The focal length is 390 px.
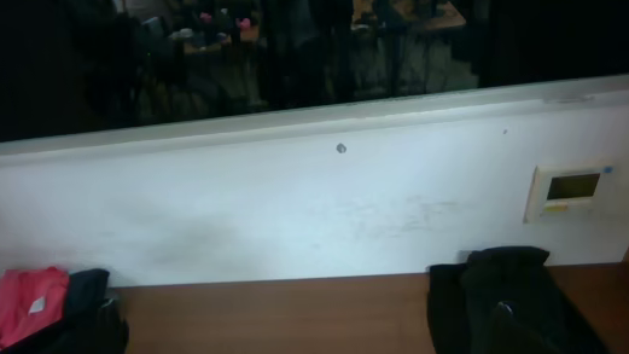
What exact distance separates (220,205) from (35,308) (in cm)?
42.8

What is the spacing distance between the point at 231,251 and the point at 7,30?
1.929 ft

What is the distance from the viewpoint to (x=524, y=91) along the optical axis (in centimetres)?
66.7

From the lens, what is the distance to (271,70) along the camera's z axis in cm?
70.4

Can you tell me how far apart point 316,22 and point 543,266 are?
0.69 meters

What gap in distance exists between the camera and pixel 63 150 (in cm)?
71.9

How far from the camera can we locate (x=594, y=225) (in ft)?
2.55

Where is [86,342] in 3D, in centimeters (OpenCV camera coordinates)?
(-4.7, 3.4, 7.8)

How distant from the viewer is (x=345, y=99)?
0.73 meters

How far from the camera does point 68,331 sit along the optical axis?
0.07 m

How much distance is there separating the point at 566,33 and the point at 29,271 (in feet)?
3.84

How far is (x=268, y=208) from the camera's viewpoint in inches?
30.58

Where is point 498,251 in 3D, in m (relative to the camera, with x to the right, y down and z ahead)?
(0.371, 0.152, 0.800)

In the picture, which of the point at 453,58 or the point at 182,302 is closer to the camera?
the point at 453,58

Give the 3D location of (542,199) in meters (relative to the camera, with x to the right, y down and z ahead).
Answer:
(0.420, 0.042, 0.729)

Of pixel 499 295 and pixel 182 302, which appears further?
pixel 182 302

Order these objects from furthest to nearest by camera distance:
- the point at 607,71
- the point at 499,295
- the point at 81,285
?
the point at 81,285
the point at 499,295
the point at 607,71

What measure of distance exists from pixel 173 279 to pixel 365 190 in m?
0.51

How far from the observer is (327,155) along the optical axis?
2.300 feet

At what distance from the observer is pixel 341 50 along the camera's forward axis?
2.230ft

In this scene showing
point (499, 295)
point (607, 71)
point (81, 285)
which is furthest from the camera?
point (81, 285)

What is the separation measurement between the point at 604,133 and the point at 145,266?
0.94 m

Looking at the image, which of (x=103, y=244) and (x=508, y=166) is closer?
(x=508, y=166)
